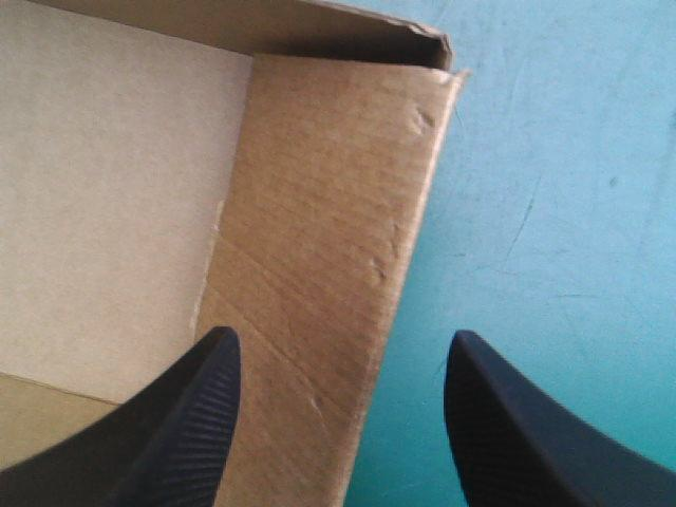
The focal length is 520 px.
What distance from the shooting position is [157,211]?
0.238 metres

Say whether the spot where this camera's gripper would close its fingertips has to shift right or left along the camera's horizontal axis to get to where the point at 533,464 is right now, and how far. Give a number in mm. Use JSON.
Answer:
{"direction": "right", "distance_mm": 26}

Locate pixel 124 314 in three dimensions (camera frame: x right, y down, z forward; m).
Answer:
(-0.099, 0.040, 0.243)

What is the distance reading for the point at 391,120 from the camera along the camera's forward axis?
138 mm

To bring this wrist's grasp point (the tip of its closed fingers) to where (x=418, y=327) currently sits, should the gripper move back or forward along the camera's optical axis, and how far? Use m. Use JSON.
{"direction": "forward", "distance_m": 0.124}

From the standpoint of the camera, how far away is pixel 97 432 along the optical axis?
76 mm

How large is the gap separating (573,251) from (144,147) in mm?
200

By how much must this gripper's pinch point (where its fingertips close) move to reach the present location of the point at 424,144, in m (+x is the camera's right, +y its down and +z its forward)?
(0.020, -0.053, 0.005)

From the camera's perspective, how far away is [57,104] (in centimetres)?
23.4

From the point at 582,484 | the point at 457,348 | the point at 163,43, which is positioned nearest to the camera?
the point at 582,484

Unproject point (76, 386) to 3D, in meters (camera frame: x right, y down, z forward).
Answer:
(-0.122, 0.074, 0.247)

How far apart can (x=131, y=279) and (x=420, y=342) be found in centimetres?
13.8

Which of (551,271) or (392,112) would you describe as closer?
(392,112)

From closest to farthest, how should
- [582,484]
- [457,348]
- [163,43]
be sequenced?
[582,484] → [457,348] → [163,43]

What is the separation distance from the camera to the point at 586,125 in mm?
235

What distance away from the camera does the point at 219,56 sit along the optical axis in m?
0.229

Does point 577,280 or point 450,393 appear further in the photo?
point 577,280

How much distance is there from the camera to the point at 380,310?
5.26 inches

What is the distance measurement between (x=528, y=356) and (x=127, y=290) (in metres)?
0.189

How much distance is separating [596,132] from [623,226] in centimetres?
4.5

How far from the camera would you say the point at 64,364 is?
24.6 centimetres

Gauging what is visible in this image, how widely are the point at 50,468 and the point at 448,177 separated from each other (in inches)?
7.90

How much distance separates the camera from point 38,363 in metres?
0.247

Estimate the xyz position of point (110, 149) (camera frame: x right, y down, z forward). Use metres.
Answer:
(-0.101, -0.036, 0.235)

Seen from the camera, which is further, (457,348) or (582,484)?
(457,348)

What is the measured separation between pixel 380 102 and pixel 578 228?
14.2 centimetres

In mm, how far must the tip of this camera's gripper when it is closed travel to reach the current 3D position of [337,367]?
24
